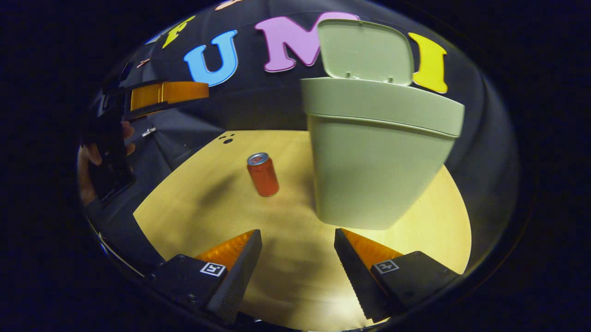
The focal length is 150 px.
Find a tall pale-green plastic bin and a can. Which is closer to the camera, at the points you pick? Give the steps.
Tall pale-green plastic bin: pixel (384, 125), depth: about 12.3 cm
Can: pixel (259, 163), depth: about 31.6 cm
Depths: 12.3 < 31.6
Answer: tall pale-green plastic bin
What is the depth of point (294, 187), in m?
0.393
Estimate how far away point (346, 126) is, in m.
0.141
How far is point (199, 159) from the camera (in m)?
0.606
